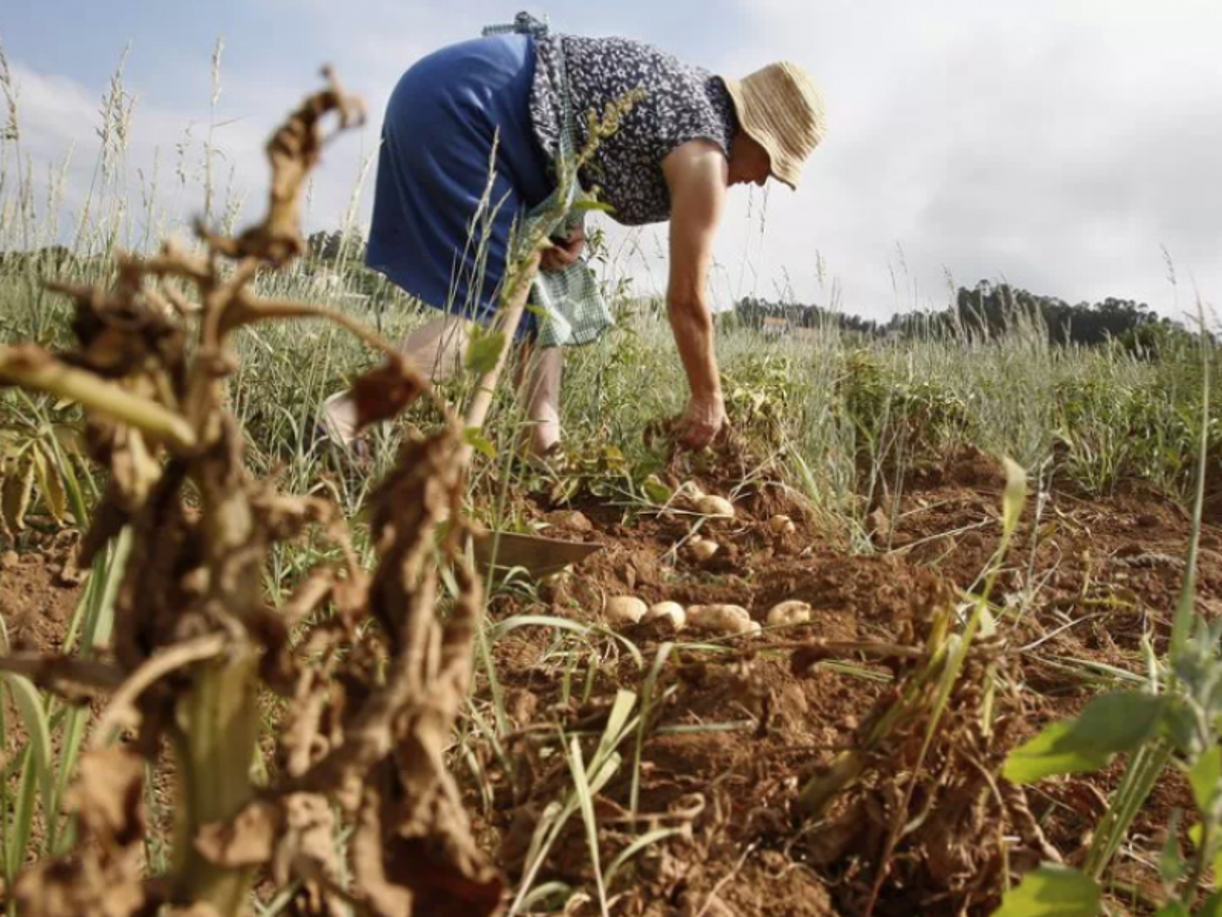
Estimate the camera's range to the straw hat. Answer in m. 2.98
